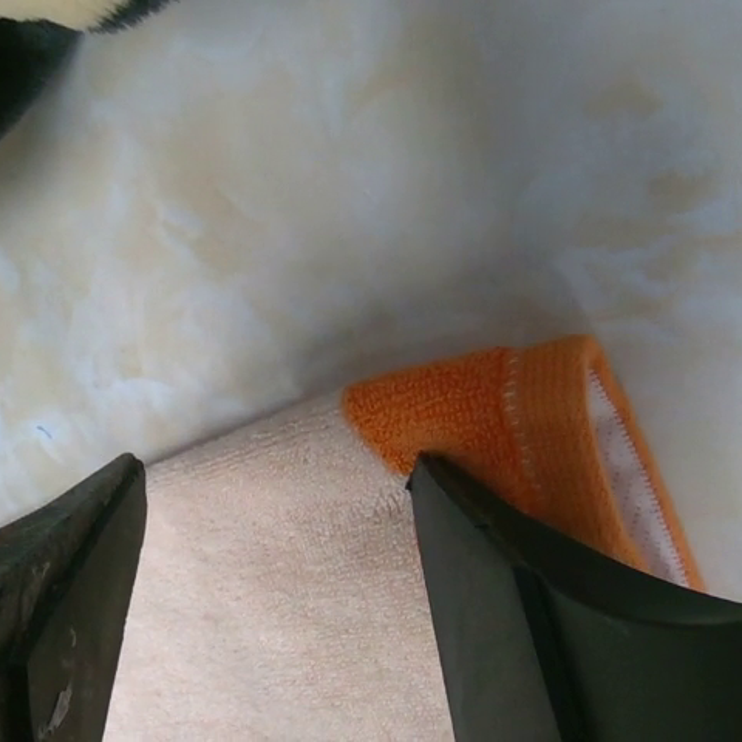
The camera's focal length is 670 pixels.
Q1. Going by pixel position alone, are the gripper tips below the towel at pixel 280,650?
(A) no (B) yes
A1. A

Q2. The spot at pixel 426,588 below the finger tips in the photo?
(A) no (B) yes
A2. B

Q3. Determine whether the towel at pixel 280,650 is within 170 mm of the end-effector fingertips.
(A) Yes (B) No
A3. A

